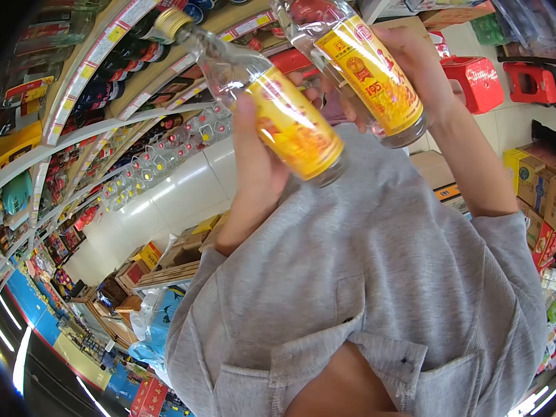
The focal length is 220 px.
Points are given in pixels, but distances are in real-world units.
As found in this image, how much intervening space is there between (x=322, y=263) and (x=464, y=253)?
0.488 ft

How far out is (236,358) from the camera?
0.155 meters

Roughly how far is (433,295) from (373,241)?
0.083m

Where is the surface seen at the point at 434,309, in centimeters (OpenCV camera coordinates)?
(12.4, 8.2, 12.4)

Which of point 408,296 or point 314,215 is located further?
point 314,215

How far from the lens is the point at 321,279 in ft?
0.599

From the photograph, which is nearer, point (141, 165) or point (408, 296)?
point (408, 296)

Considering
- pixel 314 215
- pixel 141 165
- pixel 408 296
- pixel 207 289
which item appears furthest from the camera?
pixel 141 165

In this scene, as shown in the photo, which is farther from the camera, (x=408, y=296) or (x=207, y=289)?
(x=207, y=289)

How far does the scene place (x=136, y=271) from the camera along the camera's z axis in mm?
1878

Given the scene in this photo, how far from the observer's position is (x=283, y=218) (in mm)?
256

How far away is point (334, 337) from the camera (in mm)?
129

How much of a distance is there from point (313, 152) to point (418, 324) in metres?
0.179

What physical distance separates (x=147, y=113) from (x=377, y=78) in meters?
0.930

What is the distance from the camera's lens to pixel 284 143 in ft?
0.639

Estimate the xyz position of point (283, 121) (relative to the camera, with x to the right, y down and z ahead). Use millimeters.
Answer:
(4, -77, 180)

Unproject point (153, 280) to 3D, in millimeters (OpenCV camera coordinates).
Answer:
(-896, 500, 1274)

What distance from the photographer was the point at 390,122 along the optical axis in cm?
16.1

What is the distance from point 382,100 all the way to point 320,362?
0.212 m

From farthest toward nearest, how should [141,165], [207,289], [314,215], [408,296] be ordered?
[141,165]
[314,215]
[207,289]
[408,296]

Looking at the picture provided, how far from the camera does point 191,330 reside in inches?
7.24

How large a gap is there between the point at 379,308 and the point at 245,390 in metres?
0.125

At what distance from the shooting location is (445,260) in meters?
0.145
